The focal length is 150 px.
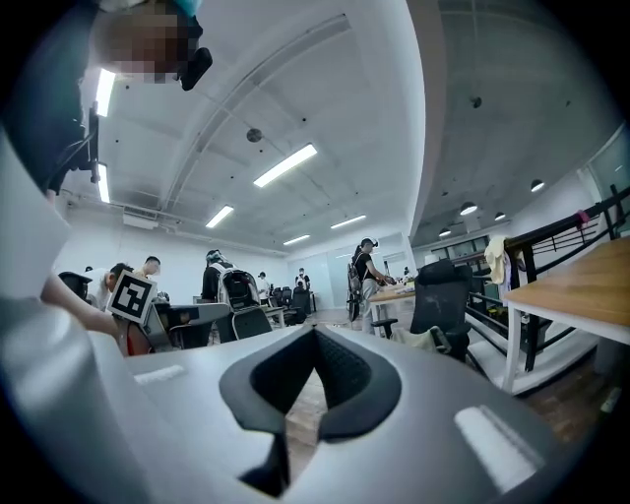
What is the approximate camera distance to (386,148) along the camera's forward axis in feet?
9.111

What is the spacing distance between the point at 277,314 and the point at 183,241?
4.076m

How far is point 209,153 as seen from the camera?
7.273 feet

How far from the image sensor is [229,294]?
3.756 ft

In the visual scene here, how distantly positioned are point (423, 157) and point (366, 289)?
5.960 ft

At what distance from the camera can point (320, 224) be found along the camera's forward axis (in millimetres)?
6058

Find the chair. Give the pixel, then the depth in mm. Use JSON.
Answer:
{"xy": [443, 295], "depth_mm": 882}

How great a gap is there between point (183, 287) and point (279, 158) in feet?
13.973

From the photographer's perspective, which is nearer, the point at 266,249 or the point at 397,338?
the point at 397,338

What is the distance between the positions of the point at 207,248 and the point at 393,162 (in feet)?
19.837

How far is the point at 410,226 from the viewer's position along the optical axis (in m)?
3.780

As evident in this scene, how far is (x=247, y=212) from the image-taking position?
463.8 cm

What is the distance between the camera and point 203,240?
13.603ft

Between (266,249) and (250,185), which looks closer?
(250,185)

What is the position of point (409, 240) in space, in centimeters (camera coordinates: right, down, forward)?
(315.2, -39.4, 454.4)

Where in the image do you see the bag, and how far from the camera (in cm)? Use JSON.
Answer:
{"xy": [425, 339], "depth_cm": 63.1}

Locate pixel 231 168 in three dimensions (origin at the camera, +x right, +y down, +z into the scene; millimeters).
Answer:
(-1854, -1848, 2781)

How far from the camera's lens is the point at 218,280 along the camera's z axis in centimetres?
116.5

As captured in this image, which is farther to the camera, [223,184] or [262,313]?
[223,184]
